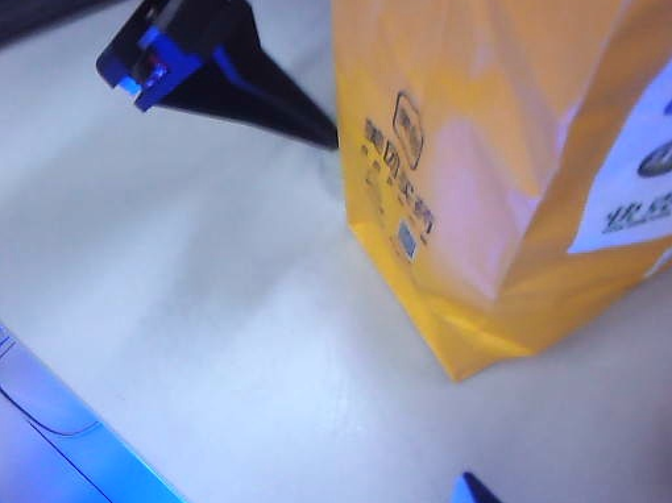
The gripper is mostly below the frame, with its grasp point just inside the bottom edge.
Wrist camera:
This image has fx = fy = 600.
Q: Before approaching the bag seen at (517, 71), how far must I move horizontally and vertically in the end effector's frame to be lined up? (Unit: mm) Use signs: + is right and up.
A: (54, 50)
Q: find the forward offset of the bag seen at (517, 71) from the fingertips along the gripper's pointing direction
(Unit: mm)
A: 59
